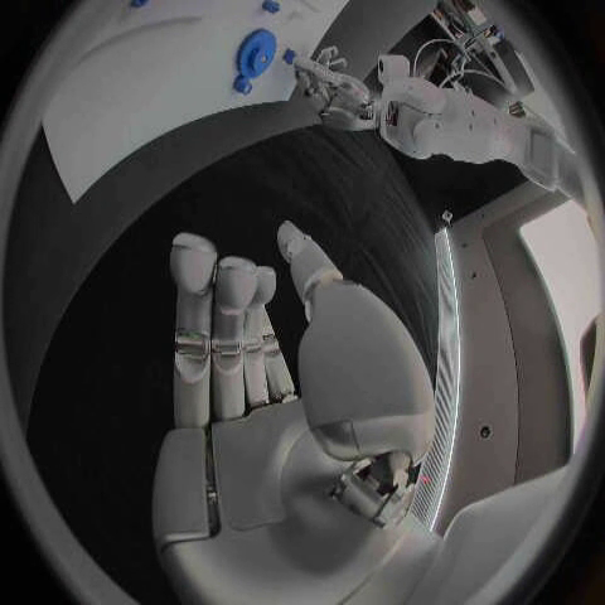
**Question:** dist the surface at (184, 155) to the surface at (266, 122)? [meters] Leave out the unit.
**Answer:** 0.203

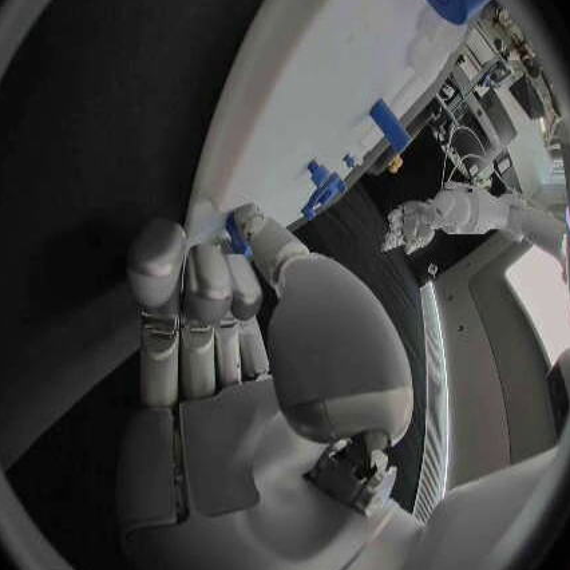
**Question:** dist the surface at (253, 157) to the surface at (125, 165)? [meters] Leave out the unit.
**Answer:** 0.044

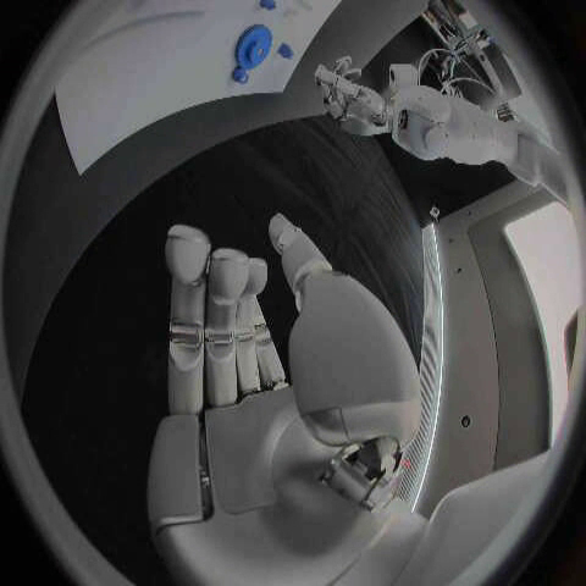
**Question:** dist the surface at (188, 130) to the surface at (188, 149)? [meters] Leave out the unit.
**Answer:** 0.039

